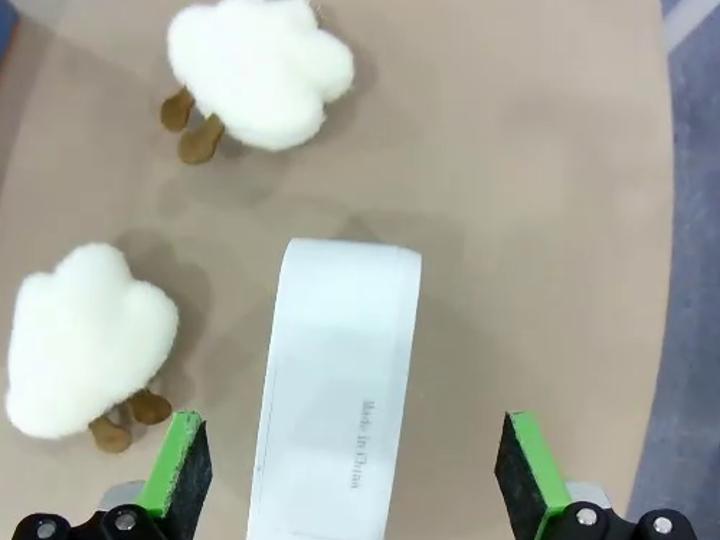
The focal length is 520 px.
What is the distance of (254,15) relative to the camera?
0.22m

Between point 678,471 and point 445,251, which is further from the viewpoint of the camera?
point 678,471

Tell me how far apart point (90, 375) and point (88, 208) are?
96 mm

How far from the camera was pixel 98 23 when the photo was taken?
265mm

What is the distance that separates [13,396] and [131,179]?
0.12 m

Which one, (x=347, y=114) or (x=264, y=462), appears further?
(x=347, y=114)

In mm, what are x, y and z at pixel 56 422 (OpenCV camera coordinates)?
(-139, 69, 204)

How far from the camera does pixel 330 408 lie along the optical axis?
0.536 ft

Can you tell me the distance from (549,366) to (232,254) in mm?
160

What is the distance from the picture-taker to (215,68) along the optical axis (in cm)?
21.9

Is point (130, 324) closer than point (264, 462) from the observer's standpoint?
No

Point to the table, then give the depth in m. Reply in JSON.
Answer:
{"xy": [522, 154], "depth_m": 0.248}

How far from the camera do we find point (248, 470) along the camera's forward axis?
230 mm

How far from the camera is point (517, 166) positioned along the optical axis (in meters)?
0.25

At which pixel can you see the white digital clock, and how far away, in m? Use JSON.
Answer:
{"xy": [336, 370], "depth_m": 0.165}

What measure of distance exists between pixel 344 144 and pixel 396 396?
0.13m

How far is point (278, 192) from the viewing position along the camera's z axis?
24.8cm

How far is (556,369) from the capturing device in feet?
0.77

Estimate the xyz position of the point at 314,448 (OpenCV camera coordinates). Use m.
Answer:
(-0.014, 0.058, 0.161)
